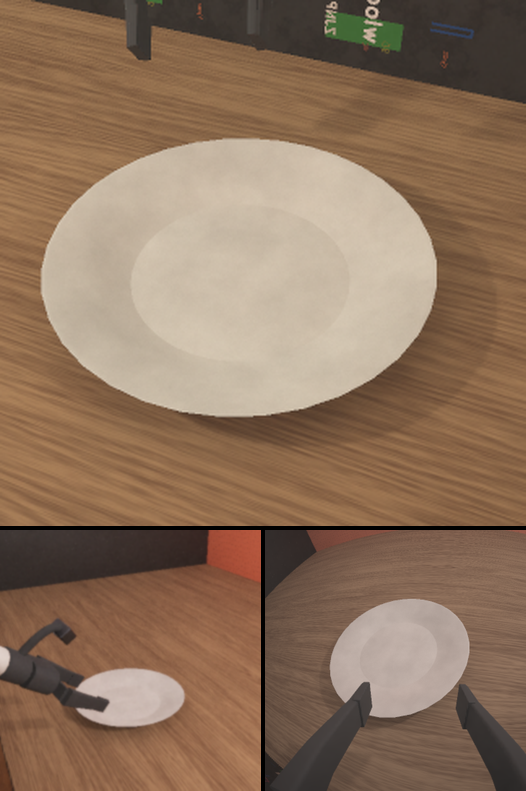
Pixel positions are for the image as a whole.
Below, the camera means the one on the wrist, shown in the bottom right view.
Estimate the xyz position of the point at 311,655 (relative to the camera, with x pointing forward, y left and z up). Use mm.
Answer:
(364, 194, 12)

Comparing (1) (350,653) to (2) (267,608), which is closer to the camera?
(1) (350,653)

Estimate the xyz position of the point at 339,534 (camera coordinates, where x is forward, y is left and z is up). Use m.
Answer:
(0.951, 0.426, 0.899)

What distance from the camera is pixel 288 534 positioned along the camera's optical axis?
0.829m

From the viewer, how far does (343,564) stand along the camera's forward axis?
26.31 inches

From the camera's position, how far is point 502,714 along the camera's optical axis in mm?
193

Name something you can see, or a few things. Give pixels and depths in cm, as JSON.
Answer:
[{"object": "plate", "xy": [400, 656], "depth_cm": 28.8}]

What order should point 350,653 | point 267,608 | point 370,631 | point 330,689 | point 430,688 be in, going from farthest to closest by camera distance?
point 267,608, point 370,631, point 350,653, point 330,689, point 430,688

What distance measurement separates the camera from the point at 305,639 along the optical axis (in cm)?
40.5

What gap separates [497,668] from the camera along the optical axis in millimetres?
231

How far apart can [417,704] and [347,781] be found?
0.513 feet

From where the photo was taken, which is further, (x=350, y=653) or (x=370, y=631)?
(x=370, y=631)

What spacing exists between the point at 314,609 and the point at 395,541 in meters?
0.531

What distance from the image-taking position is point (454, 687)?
0.776ft

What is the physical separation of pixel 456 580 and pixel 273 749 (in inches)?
22.53

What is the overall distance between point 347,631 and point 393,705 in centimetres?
18.7

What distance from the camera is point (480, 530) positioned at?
0.621 m

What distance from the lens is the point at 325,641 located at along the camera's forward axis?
0.376m
